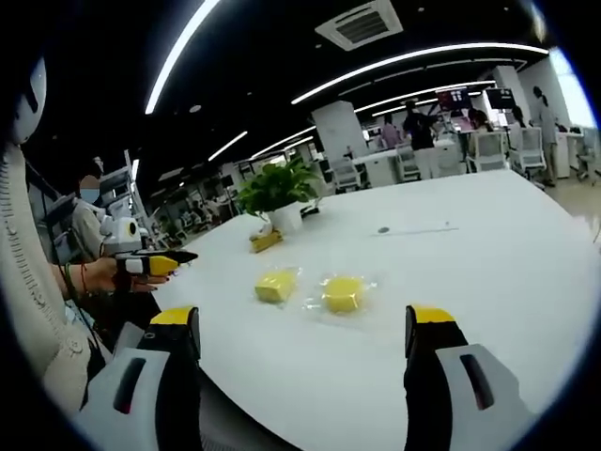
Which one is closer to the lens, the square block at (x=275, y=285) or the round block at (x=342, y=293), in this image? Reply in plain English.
Depth-wise, of the square block at (x=275, y=285) and the round block at (x=342, y=293), the nearer is the round block.
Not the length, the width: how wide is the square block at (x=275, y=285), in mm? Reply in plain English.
Side to side, the width of the square block at (x=275, y=285) is about 96 millimeters.
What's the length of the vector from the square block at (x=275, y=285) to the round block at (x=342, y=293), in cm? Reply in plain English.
As the crow flies, the square block at (x=275, y=285) to the round block at (x=342, y=293) is 17 centimeters.
